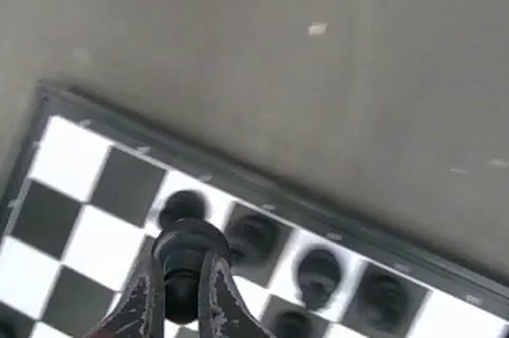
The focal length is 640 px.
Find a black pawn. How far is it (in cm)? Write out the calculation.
Pixel: (319, 275)
Opposite edges: (319, 249), (319, 307)
Apparent size = 307 − 249 = 58 px
Physical size ≈ 2.9 cm
Depth = focal length × physical size / apparent size = 640 × 2.9 / 58 = 32.0 cm
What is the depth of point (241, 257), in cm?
31.8
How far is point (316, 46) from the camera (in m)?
0.33
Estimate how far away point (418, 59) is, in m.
0.32
